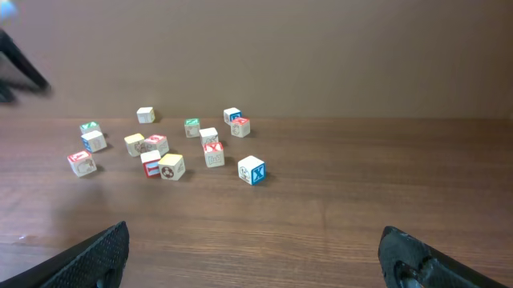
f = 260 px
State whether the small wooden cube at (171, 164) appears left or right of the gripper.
left
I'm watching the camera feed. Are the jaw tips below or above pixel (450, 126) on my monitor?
below
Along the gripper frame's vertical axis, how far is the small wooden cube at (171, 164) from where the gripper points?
13 centimetres down
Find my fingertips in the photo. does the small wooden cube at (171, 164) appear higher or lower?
higher
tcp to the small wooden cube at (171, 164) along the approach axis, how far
29 centimetres
